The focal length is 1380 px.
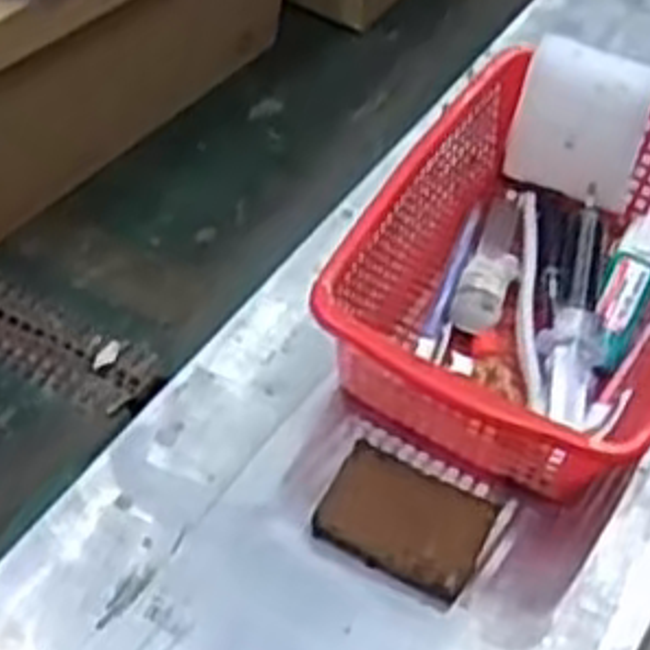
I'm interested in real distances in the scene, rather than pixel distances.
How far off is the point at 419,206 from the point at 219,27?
0.630 feet

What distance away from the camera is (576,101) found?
2.281 ft

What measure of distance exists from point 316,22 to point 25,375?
1.057 ft

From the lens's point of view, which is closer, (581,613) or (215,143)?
(581,613)

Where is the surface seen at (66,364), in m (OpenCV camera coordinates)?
(-0.119, 0.018, 0.632)

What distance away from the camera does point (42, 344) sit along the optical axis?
0.64m

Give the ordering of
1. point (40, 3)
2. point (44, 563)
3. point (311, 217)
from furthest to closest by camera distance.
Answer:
1. point (311, 217)
2. point (40, 3)
3. point (44, 563)

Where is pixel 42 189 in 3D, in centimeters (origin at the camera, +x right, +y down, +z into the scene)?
(-14.1, -6.8, 68.3)

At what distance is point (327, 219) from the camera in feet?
2.23

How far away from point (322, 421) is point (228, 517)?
0.07m

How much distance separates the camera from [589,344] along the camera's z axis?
0.62 metres

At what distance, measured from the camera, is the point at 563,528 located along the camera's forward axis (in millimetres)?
601

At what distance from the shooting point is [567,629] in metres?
0.56

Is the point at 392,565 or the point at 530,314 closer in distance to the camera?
the point at 392,565

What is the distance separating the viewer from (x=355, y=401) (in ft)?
2.01

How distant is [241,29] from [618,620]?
397 mm

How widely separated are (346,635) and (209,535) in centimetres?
7.0

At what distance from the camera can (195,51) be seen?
761mm

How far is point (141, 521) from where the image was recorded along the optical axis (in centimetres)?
56.1

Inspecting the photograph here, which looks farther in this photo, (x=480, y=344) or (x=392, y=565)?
(x=480, y=344)

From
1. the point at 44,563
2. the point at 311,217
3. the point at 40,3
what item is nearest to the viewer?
the point at 44,563

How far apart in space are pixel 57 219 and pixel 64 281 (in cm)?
4.1

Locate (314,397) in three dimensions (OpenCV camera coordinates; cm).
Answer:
(-0.5, 3.2, 61.6)
